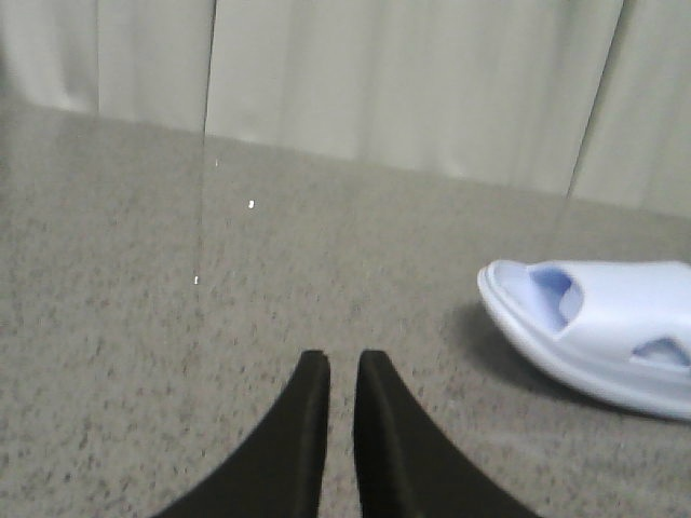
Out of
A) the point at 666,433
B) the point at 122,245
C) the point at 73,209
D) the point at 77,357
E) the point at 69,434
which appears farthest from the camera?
the point at 73,209

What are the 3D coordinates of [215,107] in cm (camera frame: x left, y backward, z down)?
(14.5, -59.4, -14.5)

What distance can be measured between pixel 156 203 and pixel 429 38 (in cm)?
34.5

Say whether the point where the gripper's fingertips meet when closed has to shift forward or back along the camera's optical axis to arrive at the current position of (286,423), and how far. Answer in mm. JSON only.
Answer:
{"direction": "back", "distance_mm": 34}

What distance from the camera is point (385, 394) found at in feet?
0.301

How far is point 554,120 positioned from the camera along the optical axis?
1.994 ft

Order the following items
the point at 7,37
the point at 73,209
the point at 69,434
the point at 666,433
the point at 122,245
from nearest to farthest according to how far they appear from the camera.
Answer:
1. the point at 69,434
2. the point at 666,433
3. the point at 122,245
4. the point at 73,209
5. the point at 7,37

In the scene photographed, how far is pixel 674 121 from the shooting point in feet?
1.986

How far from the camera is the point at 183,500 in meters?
0.063

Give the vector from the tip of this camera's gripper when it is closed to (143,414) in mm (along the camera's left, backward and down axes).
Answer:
(82, -103, 39)

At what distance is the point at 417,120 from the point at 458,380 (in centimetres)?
39.8

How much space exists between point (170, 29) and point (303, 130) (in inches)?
6.76

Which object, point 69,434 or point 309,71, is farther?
point 309,71

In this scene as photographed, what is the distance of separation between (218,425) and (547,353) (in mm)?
165

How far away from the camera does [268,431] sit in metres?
0.080

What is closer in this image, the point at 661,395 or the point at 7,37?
the point at 661,395

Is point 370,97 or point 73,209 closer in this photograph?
point 73,209

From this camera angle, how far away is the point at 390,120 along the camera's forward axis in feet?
2.013

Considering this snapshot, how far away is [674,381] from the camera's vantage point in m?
0.250

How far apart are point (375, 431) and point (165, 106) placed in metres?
0.578

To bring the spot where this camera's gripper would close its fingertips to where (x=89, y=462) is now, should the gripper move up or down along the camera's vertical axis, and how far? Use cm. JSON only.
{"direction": "down", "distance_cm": 4.8}

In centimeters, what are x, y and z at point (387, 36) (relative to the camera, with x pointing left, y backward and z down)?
(-4.4, -57.8, -21.8)

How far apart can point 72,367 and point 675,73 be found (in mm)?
634

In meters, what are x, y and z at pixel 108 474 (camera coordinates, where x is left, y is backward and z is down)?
(0.084, -0.191, 0.084)

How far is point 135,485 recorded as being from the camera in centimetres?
18.9

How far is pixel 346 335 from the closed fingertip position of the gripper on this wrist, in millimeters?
180

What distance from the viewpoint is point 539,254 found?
0.454 metres
